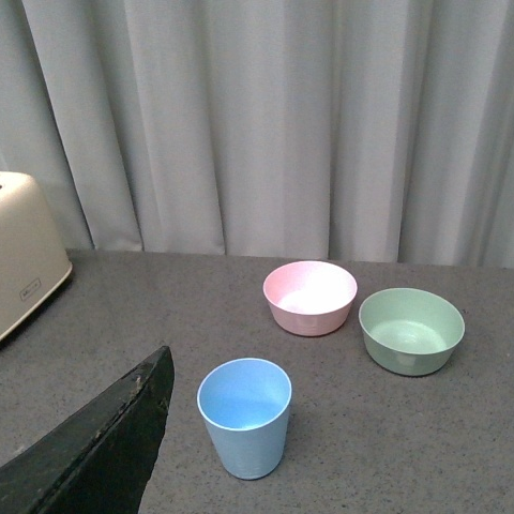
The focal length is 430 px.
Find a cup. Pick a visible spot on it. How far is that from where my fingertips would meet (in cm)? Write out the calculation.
Where the fingertips would meet: at (338, 357), depth ≈ 10.0 cm
Cup: at (245, 395), depth ≈ 39.9 cm
Ahead = object depth - fingertip depth = 39.9 - 10.0 = 29.9 cm
Right of the fingertips ≈ -6.3 cm
Down from the fingertips ≈ 10.3 cm
Total distance = √(ahead² + right² + down²) = √(29.9² + (-6.3)² + 10.3²) = 32.2 cm
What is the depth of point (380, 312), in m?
0.536
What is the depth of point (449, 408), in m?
0.436
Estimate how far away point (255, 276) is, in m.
0.654
